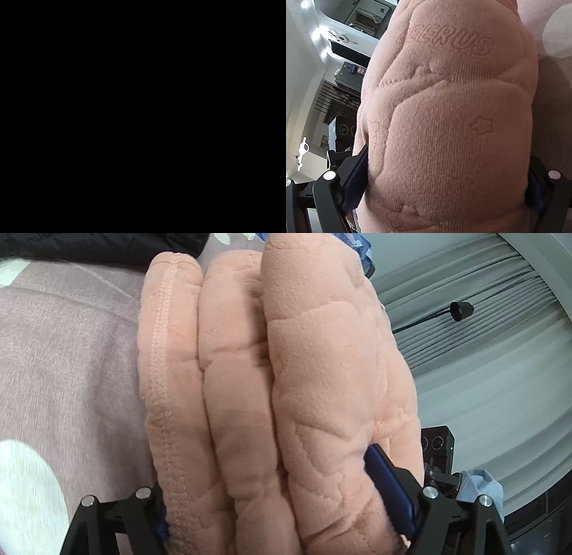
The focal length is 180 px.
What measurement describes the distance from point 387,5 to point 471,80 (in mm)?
4175

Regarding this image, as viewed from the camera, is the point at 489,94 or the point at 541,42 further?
the point at 541,42

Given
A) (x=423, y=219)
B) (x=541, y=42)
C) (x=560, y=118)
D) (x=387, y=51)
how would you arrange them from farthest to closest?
(x=541, y=42)
(x=560, y=118)
(x=387, y=51)
(x=423, y=219)

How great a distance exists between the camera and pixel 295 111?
10.719 feet

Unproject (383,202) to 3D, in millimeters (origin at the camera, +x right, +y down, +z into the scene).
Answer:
(-22, 42, 76)

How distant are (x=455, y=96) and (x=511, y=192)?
2.09 inches

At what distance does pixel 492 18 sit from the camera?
7.7 cm

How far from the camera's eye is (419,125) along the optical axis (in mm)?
72

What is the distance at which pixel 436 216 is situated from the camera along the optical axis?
67 mm

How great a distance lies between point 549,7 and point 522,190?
240 mm

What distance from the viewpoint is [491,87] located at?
0.073m

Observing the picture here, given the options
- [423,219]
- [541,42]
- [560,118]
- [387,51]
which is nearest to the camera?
[423,219]

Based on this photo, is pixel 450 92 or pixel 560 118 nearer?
pixel 450 92

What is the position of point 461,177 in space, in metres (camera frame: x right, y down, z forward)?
(0.013, 0.025, 0.068)

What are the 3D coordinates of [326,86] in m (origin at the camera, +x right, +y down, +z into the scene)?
(-2.676, -0.682, 3.966)

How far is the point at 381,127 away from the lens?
3.22 inches

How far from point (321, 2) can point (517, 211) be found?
355.8cm

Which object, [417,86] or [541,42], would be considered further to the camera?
[541,42]

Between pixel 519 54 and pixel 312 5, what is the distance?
10.286ft

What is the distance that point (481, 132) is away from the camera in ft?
0.231

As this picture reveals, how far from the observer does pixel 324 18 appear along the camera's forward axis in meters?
2.355

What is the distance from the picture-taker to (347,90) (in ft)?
13.292

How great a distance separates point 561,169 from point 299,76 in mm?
4091
